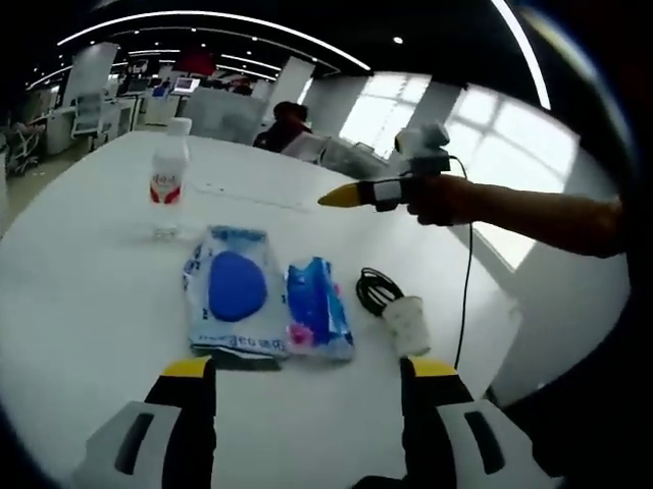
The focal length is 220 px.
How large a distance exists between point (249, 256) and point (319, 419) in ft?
0.781

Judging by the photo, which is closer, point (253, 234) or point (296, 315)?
point (296, 315)

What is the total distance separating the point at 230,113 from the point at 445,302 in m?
1.227

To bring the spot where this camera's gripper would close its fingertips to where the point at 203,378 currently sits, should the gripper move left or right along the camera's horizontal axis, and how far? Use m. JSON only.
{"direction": "left", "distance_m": 0.046}

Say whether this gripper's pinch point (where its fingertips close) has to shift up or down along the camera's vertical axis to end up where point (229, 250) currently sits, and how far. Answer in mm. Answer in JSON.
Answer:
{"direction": "up", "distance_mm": 61}

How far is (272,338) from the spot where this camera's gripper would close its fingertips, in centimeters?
11.6

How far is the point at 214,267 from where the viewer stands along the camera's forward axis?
26.4 cm

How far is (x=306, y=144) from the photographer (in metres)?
1.602

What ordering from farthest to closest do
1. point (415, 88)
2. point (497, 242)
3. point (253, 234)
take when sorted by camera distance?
point (415, 88) → point (497, 242) → point (253, 234)

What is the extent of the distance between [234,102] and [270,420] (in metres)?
1.251

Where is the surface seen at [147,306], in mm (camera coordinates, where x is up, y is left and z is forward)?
(-56, 195, 188)

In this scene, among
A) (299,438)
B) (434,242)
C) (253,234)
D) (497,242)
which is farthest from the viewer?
(497,242)

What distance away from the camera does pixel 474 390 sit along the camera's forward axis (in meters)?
0.271

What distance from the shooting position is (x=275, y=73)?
431.3 cm

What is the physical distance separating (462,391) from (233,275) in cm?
26.9

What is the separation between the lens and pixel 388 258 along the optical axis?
523 mm

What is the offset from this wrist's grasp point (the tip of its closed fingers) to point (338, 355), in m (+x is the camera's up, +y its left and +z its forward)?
(-0.067, -0.028, 0.117)

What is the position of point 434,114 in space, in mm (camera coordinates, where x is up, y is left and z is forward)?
(2092, -1710, 2313)

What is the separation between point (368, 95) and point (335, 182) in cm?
426.0

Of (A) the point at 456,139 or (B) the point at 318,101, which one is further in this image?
(B) the point at 318,101

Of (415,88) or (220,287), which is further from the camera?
(415,88)

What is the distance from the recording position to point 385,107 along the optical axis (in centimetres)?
319.7

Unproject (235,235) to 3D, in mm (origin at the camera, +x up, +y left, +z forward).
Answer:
(33, 127, 318)

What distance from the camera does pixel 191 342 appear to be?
0.176m

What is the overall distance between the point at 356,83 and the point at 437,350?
5576 mm

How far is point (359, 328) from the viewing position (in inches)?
11.98

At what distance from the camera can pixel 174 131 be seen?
19.1cm
